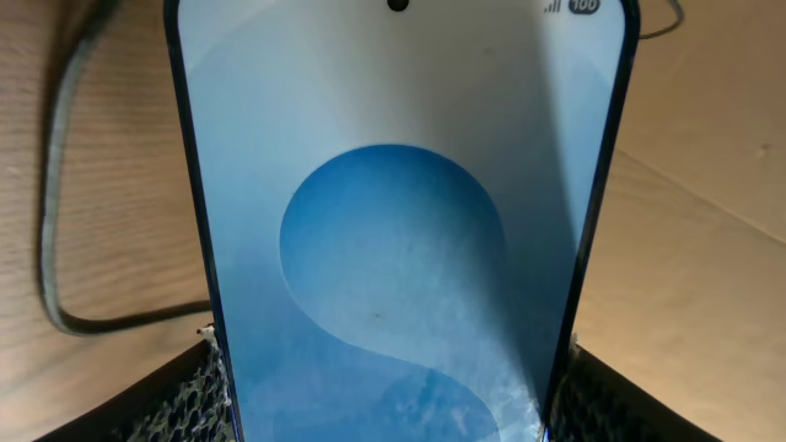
Straight-line range from the fingertips to the phone at (399, 122): 5.7 cm.
